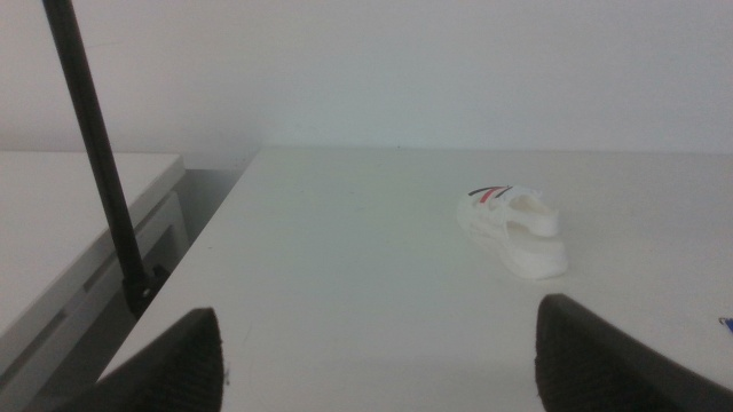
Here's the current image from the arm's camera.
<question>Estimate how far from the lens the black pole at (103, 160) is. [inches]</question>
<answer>17 in</answer>
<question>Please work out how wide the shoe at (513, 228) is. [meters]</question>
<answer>0.06 m</answer>
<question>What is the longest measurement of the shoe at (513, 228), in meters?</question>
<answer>0.10 m</answer>
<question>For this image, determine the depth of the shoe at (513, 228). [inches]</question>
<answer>17 in</answer>
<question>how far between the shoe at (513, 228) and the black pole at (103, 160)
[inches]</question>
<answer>13 in</answer>
